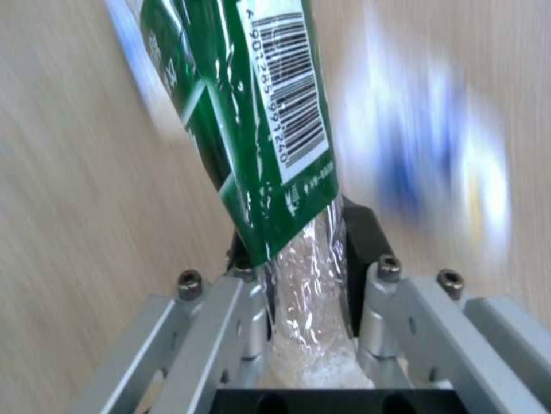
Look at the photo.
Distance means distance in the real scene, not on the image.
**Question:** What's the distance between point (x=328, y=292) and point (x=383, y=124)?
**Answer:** 138 mm.

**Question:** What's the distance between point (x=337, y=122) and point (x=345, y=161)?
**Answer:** 24 mm.

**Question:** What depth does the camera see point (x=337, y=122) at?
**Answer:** 215 mm.

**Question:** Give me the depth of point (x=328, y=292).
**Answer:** 103 mm.

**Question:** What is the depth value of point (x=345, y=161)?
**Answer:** 211 mm.

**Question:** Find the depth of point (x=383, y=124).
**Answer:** 207 mm.

